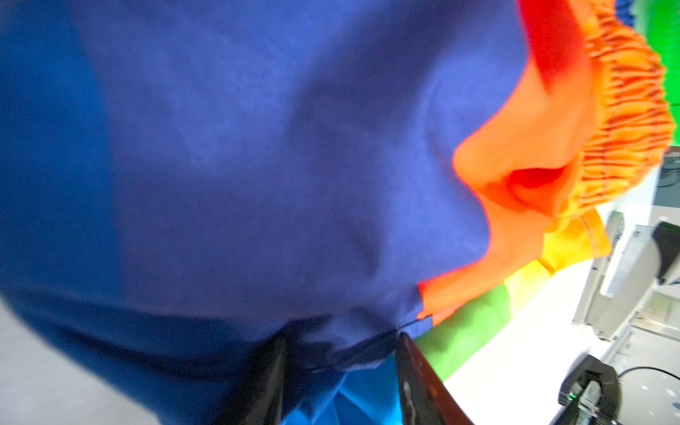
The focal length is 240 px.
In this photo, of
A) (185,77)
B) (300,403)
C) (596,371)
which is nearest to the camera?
(185,77)

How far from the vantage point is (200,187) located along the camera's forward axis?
0.212 ft

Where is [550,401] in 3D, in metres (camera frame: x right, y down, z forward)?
(0.260, 0.221, 0.292)

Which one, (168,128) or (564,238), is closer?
(168,128)

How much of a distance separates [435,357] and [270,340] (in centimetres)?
9.0

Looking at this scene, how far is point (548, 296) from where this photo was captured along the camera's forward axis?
0.227 m

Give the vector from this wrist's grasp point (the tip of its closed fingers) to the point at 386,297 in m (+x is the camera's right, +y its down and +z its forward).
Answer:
(0.021, -0.014, 0.010)

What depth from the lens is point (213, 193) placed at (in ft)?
0.217

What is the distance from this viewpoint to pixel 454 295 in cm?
12.0

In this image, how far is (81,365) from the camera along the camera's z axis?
0.205ft

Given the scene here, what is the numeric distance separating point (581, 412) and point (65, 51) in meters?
0.564

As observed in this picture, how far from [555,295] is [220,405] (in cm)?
29.8

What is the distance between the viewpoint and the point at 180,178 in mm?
62

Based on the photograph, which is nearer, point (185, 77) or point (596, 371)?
point (185, 77)

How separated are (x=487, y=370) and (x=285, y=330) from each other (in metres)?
0.188

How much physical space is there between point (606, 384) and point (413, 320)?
17.71 inches

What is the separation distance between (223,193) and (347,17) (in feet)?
0.177

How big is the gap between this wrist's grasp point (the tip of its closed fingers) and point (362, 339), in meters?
0.012

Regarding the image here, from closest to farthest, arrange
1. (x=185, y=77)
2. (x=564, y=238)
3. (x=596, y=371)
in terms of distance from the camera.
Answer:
(x=185, y=77) → (x=564, y=238) → (x=596, y=371)

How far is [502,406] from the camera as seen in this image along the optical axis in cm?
21.9

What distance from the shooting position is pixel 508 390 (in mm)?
220

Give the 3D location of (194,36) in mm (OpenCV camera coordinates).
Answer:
(-32, -35, 53)

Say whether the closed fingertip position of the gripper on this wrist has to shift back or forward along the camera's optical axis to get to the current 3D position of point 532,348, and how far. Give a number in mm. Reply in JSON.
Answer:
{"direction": "forward", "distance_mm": 135}

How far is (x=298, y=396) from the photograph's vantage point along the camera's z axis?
9.0 cm

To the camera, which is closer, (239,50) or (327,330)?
(239,50)

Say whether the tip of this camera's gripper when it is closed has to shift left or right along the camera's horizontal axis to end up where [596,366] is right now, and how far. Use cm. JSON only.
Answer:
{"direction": "right", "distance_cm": 37.1}

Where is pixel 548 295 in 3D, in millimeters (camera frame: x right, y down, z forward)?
(199, 78, 226)
